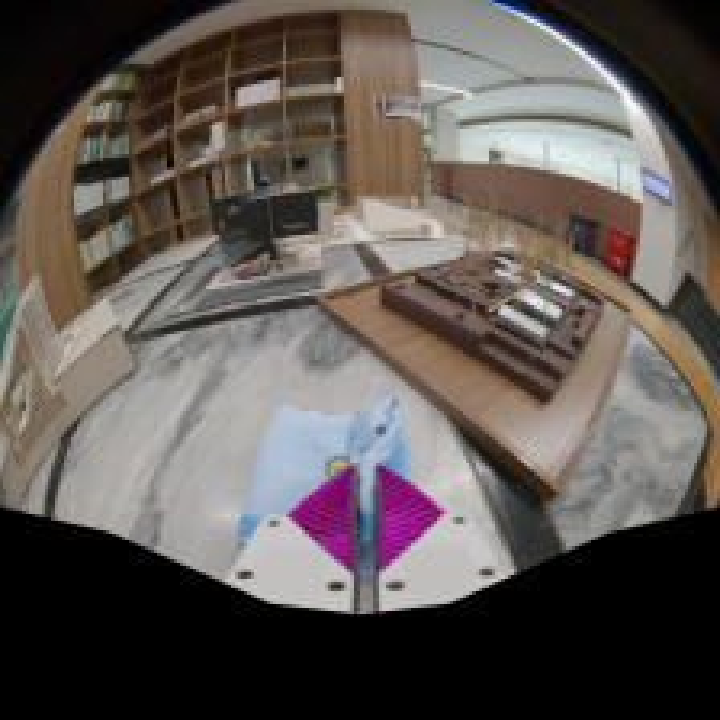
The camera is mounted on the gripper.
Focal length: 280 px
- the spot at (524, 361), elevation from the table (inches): 0.9
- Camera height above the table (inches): 8.4
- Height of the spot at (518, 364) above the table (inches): 0.9
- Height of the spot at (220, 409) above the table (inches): 0.0
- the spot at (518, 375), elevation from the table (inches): 0.8
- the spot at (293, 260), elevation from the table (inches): 0.8
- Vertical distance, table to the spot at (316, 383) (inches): 0.0
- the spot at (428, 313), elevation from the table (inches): 1.2
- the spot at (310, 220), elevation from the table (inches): 4.8
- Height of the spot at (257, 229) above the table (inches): 4.9
